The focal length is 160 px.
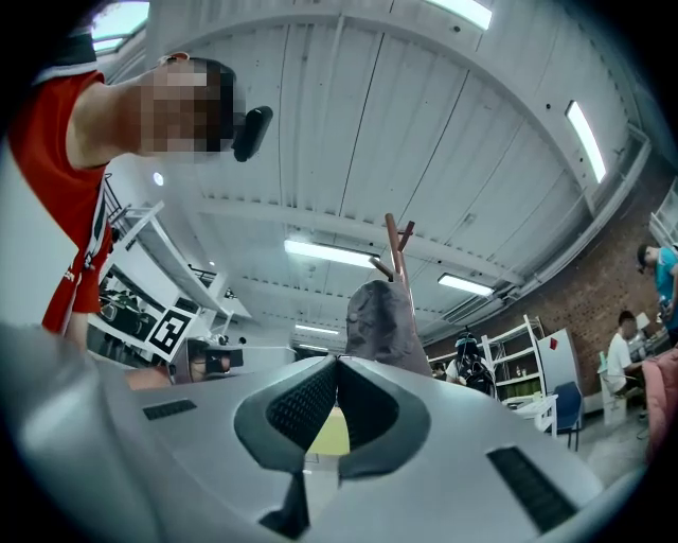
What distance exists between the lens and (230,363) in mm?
143

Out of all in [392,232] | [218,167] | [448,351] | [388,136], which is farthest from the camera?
[448,351]

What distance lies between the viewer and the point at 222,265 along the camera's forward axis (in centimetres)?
260.2

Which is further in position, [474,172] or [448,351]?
[448,351]

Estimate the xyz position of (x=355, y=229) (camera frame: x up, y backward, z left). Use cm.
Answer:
(48.5, -184.5, -18.7)

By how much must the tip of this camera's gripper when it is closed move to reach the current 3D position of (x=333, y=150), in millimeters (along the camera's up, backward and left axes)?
(1183, -1186, 52)

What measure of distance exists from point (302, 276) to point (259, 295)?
152.8cm

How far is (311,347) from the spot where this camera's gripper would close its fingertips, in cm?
468.6

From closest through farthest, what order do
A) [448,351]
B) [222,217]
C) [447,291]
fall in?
[222,217] → [447,291] → [448,351]

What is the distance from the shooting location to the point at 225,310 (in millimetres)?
2086

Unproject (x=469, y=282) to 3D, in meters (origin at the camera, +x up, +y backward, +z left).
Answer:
(-0.176, -1.992, -1.933)

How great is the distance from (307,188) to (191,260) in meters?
4.097

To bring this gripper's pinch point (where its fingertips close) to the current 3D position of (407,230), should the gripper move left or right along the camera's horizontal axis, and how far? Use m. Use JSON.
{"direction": "right", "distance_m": 0.189}

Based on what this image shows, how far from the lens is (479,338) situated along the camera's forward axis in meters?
2.924

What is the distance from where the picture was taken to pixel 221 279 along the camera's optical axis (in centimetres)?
261.8

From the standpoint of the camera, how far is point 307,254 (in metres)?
1.897

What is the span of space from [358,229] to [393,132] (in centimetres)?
106.9

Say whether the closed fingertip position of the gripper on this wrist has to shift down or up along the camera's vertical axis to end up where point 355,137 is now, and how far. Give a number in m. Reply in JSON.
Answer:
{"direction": "up", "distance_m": 1.242}

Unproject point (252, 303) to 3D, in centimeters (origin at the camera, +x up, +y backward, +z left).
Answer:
(-90.0, -400.1, 236.1)

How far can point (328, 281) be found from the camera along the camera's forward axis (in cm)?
299.3

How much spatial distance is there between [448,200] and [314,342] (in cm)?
437.9

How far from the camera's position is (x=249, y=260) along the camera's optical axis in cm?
274.9

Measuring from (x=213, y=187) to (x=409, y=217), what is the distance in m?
2.522

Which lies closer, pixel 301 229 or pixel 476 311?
pixel 301 229

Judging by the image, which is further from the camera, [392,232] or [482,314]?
[482,314]

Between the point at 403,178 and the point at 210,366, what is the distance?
1837 mm

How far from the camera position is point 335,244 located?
225.4 cm
